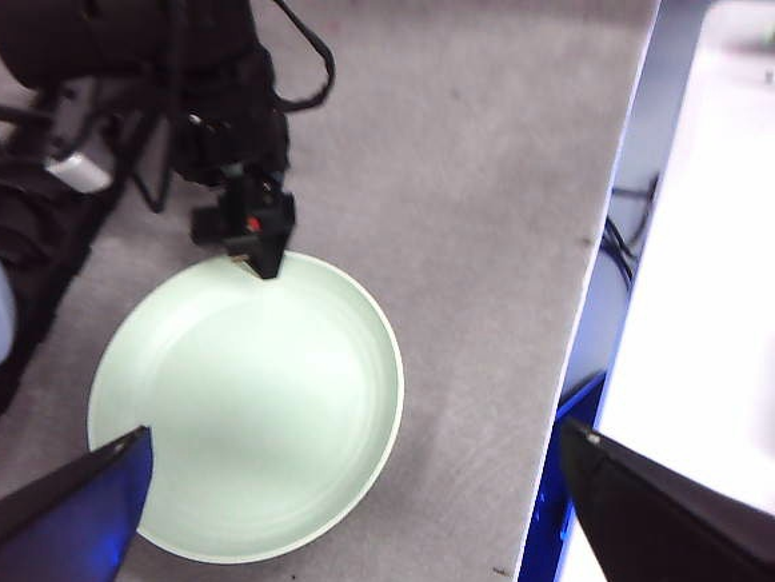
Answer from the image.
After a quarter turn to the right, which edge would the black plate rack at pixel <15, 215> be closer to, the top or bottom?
Top
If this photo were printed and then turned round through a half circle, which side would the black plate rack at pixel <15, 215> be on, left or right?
Right
